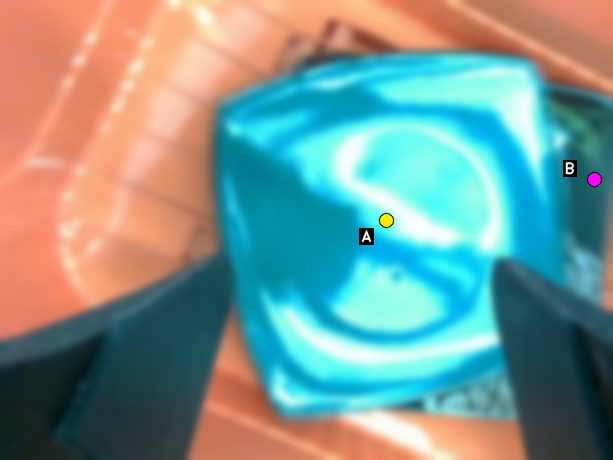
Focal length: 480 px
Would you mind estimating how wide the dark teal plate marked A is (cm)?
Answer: 17.0
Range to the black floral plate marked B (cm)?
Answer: 27.8
